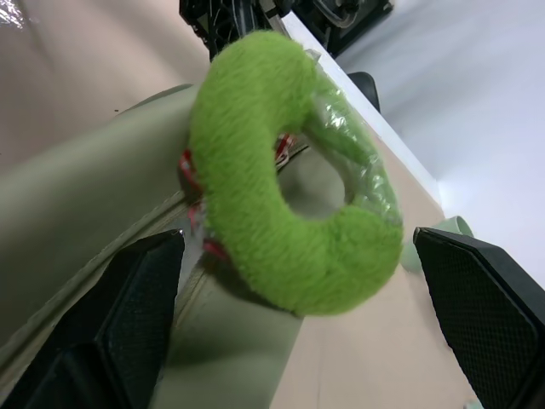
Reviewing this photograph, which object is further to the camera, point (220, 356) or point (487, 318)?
point (220, 356)

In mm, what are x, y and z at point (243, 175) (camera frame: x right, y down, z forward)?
(-6, -7, 82)

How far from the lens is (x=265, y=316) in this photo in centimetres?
10.0

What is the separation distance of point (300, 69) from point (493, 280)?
7.0cm

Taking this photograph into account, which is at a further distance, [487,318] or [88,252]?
[88,252]

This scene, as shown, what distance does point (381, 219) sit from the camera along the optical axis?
93 millimetres

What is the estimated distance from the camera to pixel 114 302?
63mm

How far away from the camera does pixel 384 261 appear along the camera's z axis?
9.1 centimetres

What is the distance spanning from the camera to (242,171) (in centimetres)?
8.2

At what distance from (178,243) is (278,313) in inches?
1.44

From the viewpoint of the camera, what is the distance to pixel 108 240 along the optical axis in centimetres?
9.6

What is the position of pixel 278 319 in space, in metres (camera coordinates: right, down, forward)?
(0.003, 0.034, 0.101)

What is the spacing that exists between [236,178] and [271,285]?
0.091 feet

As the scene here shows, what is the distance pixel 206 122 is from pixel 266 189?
0.88 inches

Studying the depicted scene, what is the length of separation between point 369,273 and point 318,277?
0.047 feet

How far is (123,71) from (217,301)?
0.873 feet

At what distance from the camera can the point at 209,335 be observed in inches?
3.71

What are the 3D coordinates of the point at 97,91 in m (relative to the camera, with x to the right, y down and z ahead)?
(-0.136, -0.091, 0.264)

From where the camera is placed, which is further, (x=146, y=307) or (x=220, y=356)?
(x=220, y=356)

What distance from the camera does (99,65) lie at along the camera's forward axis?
0.903 ft

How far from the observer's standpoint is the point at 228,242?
0.084m
